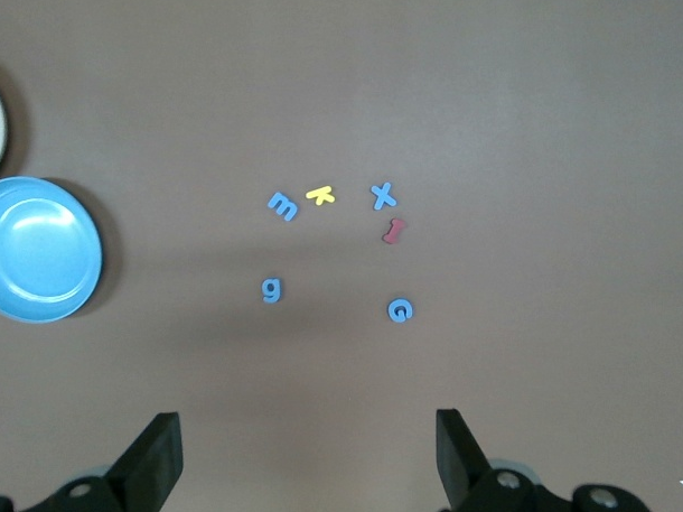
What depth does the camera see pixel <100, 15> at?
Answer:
Approximately 548 millimetres.
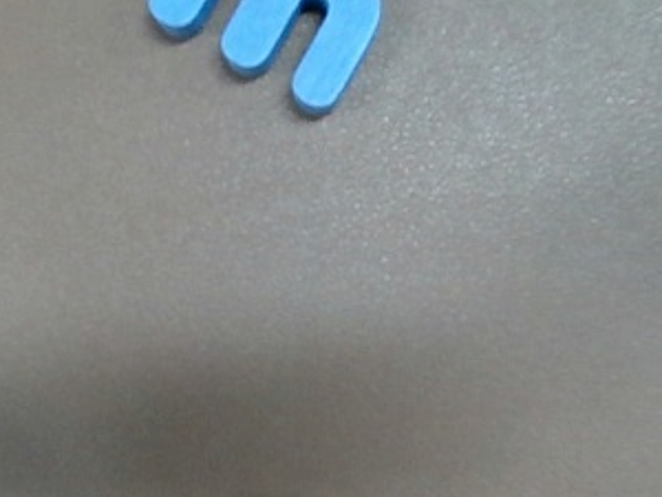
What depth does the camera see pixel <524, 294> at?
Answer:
Approximately 150 millimetres.
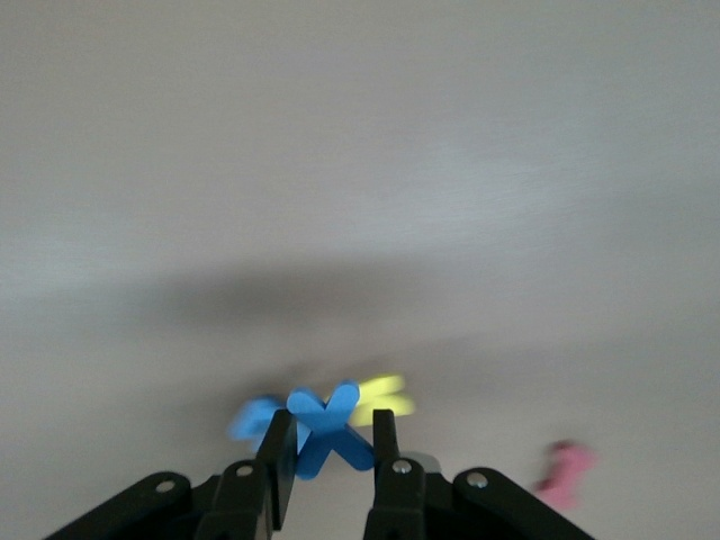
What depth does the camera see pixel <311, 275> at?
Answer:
Approximately 215 millimetres.
